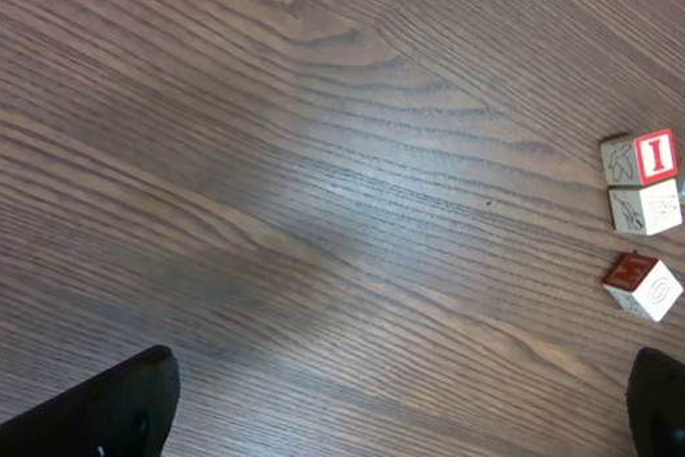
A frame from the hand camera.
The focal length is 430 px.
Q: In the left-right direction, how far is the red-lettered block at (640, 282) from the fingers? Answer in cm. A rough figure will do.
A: 16 to the right
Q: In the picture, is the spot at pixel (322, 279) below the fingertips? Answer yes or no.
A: No
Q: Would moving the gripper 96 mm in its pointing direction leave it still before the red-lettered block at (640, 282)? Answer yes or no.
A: Yes
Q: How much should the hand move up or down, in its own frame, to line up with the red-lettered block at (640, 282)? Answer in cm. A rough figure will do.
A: 9 down
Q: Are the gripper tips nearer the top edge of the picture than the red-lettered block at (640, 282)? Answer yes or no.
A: No
